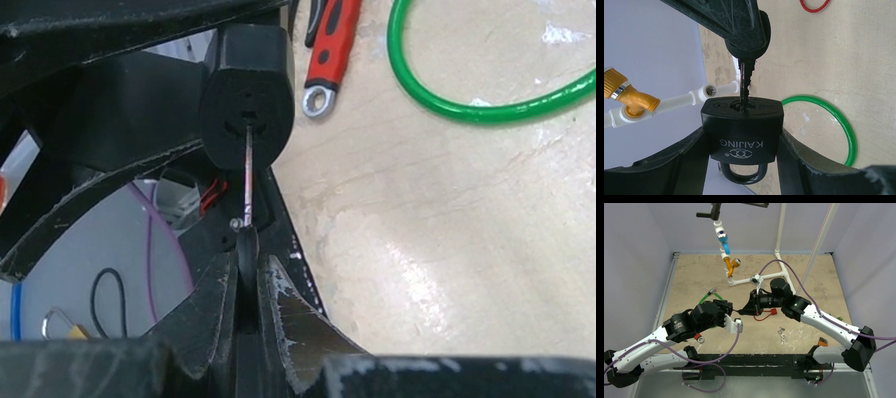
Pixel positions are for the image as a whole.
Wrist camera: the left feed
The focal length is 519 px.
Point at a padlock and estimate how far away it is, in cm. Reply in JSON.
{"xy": [249, 107], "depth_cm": 15.3}
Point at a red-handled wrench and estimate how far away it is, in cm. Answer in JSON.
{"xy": [334, 29], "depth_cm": 46.4}
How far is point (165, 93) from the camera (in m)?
0.20
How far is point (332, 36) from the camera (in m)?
0.46
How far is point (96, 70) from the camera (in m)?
0.20
